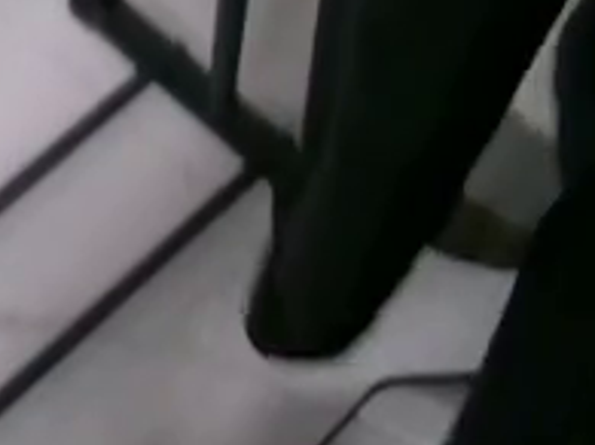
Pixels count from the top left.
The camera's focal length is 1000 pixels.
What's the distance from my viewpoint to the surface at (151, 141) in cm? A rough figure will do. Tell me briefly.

Close to 92 cm.

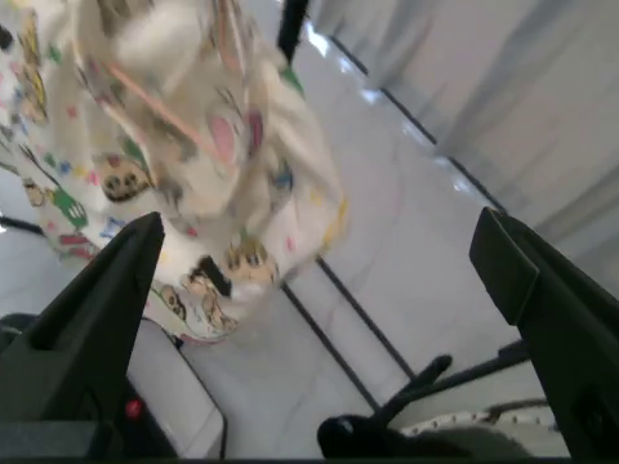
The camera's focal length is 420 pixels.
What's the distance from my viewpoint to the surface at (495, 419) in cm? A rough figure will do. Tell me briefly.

Close to 68 cm.

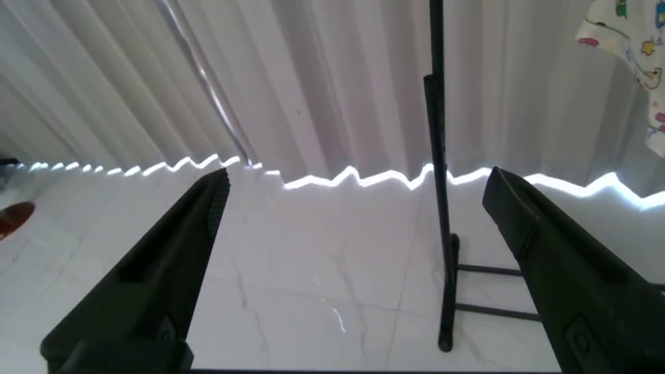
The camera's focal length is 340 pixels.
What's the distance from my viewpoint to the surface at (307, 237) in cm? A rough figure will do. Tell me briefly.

Close to 137 cm.

